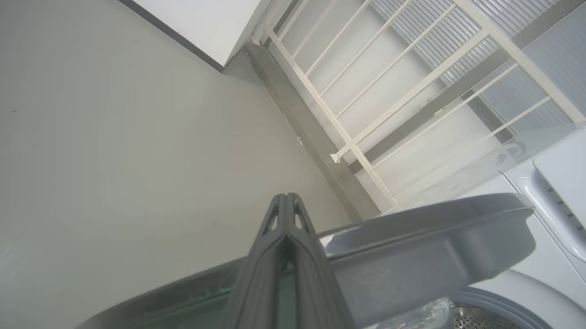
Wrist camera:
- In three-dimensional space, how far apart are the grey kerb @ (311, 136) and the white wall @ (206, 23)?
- 29.0 inches.
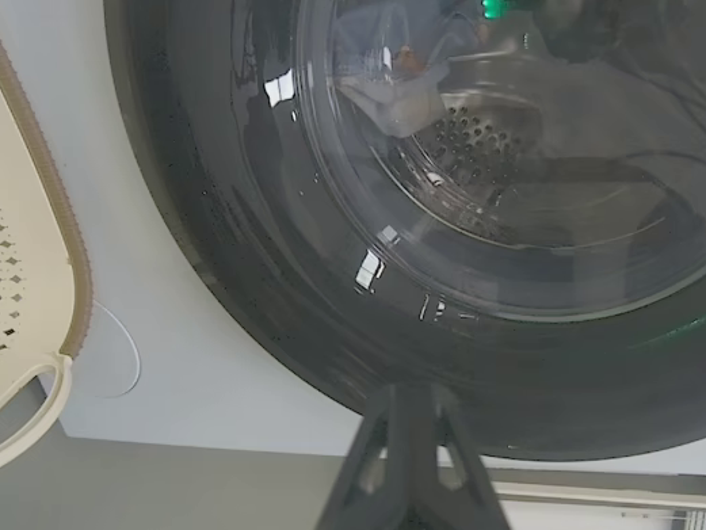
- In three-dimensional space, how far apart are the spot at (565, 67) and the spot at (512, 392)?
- 7.8 inches.
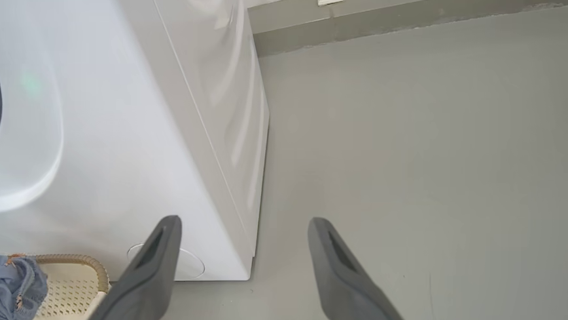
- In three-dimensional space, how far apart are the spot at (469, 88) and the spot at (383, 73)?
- 6.7 inches.
